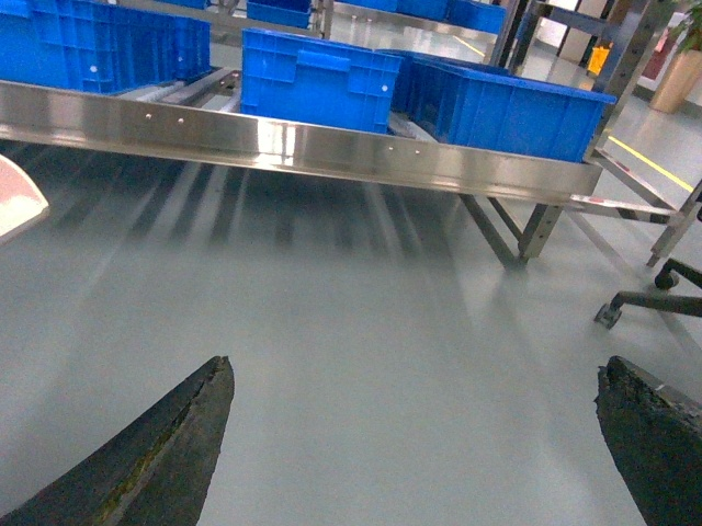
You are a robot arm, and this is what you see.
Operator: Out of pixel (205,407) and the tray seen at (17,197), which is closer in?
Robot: Should be pixel (205,407).
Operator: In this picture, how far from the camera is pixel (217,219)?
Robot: About 123.1 centimetres.
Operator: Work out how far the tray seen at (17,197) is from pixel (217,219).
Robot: Just about 97.0 centimetres.
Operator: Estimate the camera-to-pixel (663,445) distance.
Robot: 7.4 centimetres.
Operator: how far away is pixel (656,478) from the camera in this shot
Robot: About 7.6 centimetres from the camera.
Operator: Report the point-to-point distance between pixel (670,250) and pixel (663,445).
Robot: The distance is about 173.6 centimetres.
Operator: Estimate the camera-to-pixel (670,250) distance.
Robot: 148.6 centimetres from the camera.
